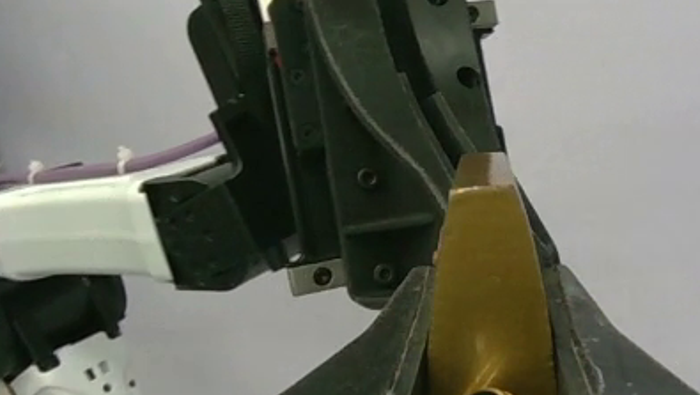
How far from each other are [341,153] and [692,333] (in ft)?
2.293

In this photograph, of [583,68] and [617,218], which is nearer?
[583,68]

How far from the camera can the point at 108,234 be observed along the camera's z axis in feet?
1.412

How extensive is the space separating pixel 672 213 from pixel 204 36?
1.871 feet

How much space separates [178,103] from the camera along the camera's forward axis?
30.02 inches

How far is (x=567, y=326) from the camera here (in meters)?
0.105

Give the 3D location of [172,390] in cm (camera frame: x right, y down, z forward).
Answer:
(-18.2, 20.5, 86.5)

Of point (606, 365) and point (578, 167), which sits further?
point (578, 167)

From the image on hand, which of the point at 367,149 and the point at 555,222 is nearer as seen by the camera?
the point at 367,149

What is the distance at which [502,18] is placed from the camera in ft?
2.327

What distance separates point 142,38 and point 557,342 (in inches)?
27.47

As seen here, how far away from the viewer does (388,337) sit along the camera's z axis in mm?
105

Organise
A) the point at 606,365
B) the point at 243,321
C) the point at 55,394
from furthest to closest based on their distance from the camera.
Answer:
the point at 243,321, the point at 55,394, the point at 606,365

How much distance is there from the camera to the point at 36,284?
52.6 cm

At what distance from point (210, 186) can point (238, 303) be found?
488 millimetres

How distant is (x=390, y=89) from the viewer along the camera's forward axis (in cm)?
22.1

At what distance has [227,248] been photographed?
360 mm

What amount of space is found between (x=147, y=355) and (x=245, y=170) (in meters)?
0.562

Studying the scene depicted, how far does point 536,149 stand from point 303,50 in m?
0.542

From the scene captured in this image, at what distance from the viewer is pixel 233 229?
352 millimetres

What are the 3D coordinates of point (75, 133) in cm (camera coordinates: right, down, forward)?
(-25.2, -6.0, 78.1)

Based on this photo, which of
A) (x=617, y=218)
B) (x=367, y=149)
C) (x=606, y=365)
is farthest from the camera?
(x=617, y=218)

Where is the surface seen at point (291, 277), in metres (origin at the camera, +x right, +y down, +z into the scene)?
(-0.017, 0.025, 0.253)
